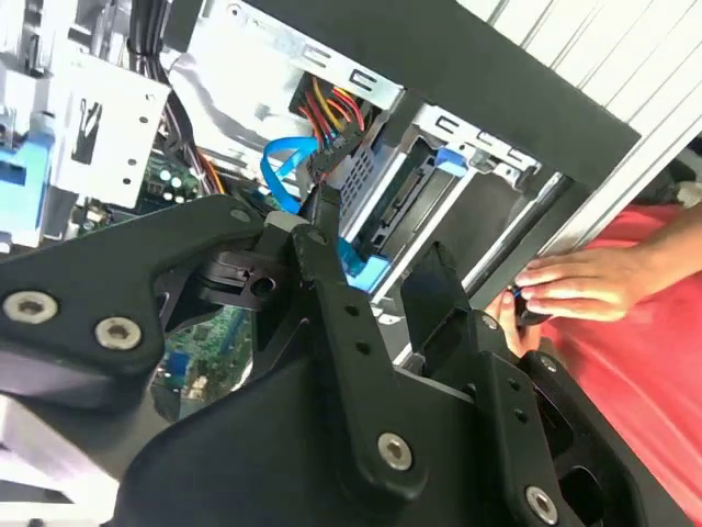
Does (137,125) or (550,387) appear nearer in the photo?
(550,387)

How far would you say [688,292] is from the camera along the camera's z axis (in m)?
0.63

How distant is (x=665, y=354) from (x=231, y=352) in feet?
2.02

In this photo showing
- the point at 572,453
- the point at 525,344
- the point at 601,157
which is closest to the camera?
the point at 572,453

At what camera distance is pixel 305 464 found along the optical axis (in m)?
0.06

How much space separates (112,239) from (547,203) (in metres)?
0.23

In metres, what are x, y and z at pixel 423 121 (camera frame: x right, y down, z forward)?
(0.034, -0.064, 0.197)

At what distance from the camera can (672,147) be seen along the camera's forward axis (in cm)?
47.2

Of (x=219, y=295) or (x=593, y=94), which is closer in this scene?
(x=219, y=295)

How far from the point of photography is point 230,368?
44.3cm

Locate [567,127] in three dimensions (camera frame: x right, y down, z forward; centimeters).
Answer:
(10.7, -6.5, 21.1)

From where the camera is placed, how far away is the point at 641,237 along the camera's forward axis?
2.367 feet

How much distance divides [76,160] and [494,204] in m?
0.24

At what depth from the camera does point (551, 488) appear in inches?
2.76

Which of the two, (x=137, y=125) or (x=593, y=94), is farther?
(x=593, y=94)

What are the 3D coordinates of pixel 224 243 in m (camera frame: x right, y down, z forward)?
(-0.028, -0.004, 0.098)

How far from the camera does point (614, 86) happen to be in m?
0.41

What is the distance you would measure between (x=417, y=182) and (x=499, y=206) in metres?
0.08

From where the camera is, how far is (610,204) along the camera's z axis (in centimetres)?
50.8

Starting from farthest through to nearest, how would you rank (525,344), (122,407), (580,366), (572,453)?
(580,366), (525,344), (572,453), (122,407)

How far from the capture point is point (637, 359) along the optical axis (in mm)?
666

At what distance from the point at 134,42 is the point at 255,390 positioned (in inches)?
6.71

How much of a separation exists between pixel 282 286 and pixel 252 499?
0.196ft
